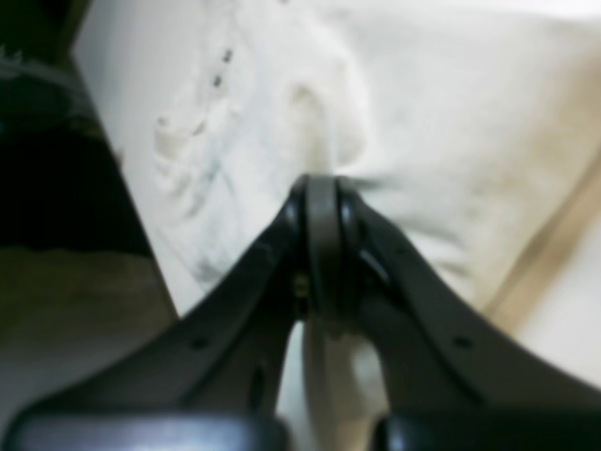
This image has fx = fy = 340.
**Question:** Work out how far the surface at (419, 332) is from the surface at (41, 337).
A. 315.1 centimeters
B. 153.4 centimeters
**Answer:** B

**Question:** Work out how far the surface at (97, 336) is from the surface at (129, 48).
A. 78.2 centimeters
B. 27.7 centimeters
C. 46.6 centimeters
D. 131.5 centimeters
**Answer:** D

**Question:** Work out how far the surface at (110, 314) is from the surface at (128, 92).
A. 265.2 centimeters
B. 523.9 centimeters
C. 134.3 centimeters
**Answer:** C

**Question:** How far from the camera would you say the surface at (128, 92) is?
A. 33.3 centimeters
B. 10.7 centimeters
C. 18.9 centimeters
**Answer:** A

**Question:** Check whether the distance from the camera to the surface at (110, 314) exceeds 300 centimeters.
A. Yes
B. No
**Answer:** B

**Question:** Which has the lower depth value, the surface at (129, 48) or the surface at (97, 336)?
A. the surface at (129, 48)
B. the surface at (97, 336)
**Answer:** A

